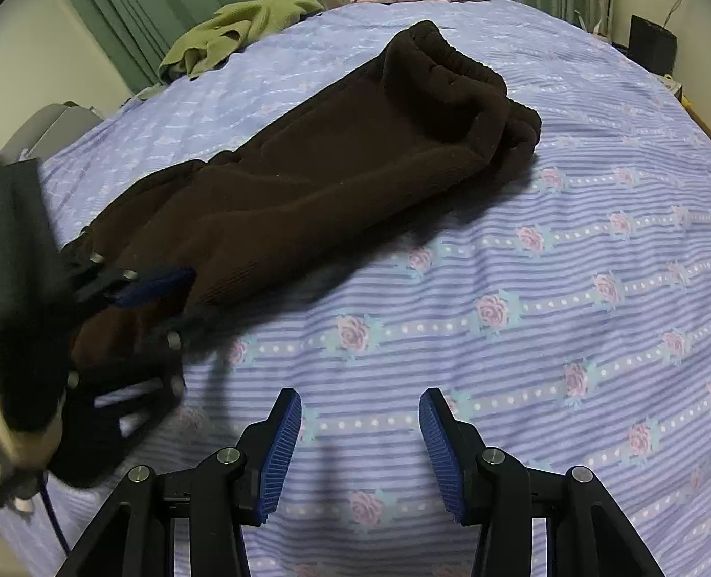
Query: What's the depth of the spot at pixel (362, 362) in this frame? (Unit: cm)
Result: 17.7cm from the camera.
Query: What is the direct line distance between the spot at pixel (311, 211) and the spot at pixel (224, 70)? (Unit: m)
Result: Roughly 0.609m.
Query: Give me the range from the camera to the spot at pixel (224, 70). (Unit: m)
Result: The depth is 0.526m.
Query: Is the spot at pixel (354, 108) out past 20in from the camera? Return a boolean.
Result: false
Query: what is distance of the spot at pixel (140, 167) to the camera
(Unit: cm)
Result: Depth: 39.9cm.
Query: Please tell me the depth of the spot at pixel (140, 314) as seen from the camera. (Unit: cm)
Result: It's 19.1cm away.
